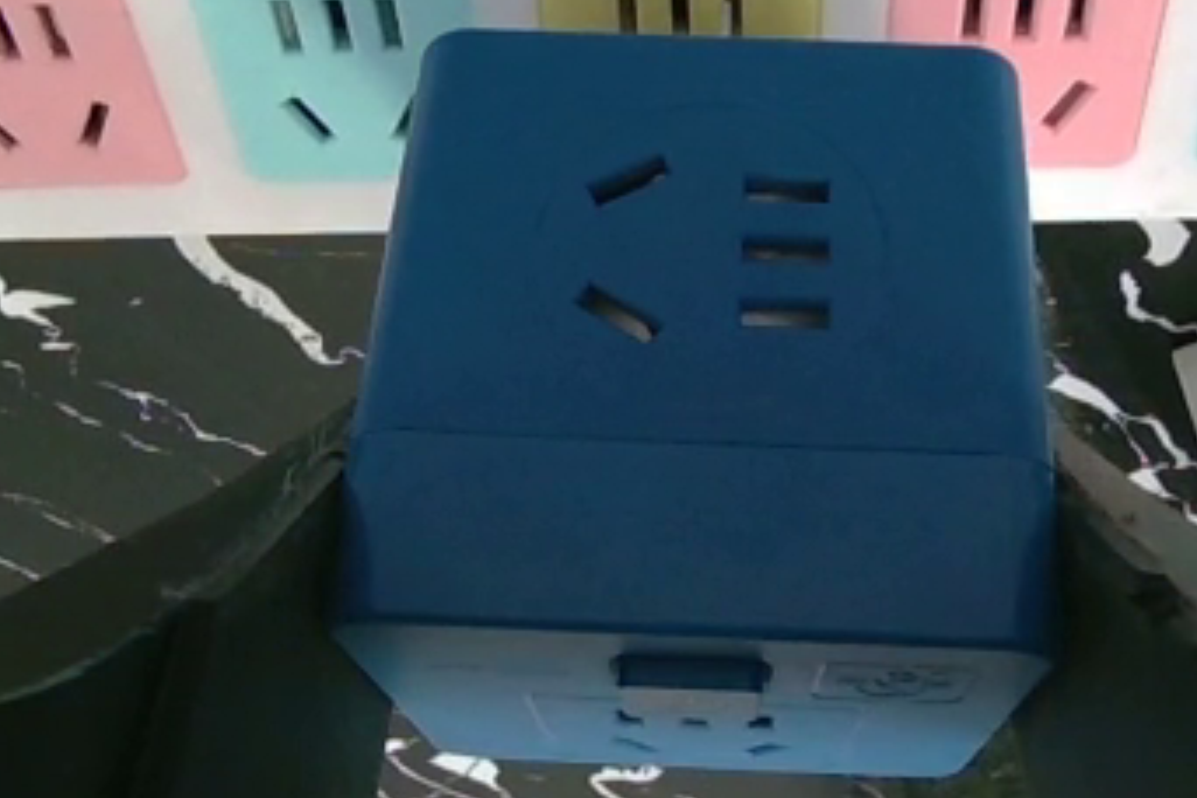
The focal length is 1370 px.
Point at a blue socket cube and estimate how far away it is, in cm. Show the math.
Pixel: (701, 495)
Endpoints: (366, 390), (1045, 416)
Size in pixels = sqrt((1045 - 366)**2 + (416 - 390)**2) = 679 px
Physical size ~ 5.7 cm
Distance = focal length * physical size / size in pixels = 1370 * 5.7 / 679 = 11.5 cm
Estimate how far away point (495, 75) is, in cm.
12.9
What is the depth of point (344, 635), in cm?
11.1
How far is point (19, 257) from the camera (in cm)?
23.2
